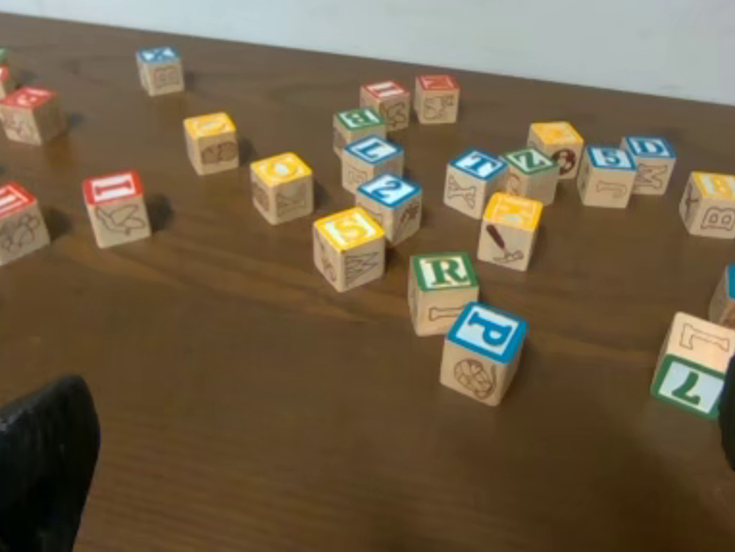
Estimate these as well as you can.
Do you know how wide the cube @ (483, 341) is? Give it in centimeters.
Width-wise, the cube @ (483, 341) comes in at 3.3 cm.

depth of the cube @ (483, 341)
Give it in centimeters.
The distance from the camera to the cube @ (483, 341) is 27.7 cm.

